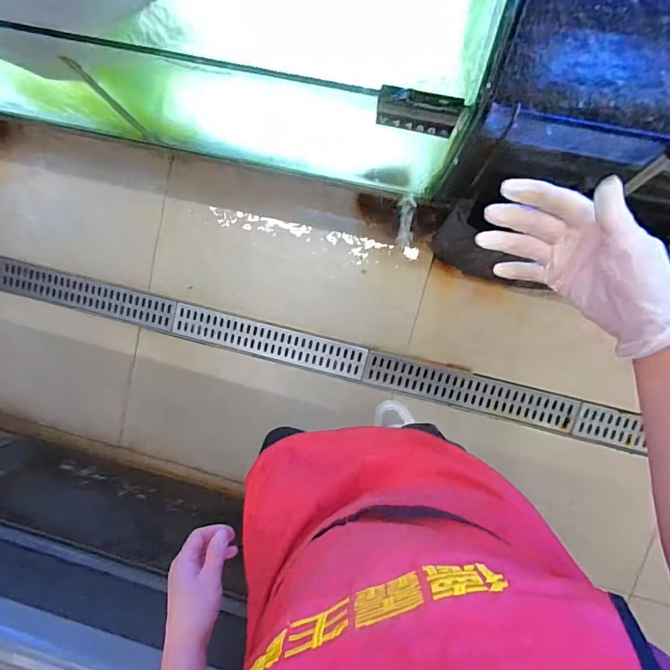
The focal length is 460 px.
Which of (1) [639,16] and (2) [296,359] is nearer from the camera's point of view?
(1) [639,16]

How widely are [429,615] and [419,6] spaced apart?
0.866m

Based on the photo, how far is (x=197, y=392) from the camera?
1.470 metres

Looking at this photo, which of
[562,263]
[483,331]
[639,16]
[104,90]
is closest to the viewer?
[562,263]

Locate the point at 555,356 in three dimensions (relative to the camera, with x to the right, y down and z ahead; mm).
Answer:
(554, 65, 1234)

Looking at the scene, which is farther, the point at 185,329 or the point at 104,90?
the point at 185,329

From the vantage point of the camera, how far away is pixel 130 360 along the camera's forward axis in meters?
1.373

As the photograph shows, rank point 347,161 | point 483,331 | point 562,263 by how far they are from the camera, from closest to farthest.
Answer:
point 562,263, point 347,161, point 483,331

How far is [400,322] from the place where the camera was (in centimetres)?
135.8

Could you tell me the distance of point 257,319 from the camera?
1.388 meters

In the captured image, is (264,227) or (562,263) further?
(264,227)

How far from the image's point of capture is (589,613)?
0.226m

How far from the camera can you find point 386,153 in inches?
43.25

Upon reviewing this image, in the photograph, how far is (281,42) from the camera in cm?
82.4

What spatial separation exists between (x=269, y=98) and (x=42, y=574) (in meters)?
1.063

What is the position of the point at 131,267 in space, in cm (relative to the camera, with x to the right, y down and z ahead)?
(-62.8, -20.1, 140.0)

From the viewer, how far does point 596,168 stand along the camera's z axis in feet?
2.582

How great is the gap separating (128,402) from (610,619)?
139.1cm

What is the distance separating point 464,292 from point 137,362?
97.6 centimetres

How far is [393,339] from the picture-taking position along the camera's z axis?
1371 mm

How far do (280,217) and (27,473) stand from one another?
99.5cm

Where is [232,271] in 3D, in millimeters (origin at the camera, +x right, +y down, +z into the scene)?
(-307, -179, 1377)

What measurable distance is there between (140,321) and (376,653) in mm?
1311
